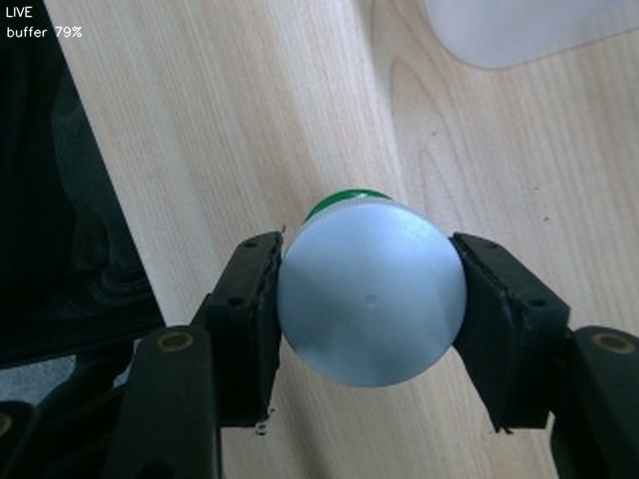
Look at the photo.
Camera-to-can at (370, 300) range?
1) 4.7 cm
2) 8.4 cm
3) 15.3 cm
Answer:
2)
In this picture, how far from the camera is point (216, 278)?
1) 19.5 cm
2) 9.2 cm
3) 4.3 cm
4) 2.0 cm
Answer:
1)
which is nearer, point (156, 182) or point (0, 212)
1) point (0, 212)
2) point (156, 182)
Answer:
2)
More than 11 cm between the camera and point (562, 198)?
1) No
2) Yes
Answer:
2)
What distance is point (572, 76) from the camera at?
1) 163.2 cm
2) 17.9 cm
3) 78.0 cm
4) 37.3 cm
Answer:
2)
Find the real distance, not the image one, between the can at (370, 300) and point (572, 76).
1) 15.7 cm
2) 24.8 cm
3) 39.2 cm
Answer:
1)
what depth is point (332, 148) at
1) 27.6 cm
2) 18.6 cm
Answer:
2)
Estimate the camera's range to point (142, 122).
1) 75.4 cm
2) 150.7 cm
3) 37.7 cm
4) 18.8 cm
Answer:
4)
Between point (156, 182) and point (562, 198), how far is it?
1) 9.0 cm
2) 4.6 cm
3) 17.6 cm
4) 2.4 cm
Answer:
3)
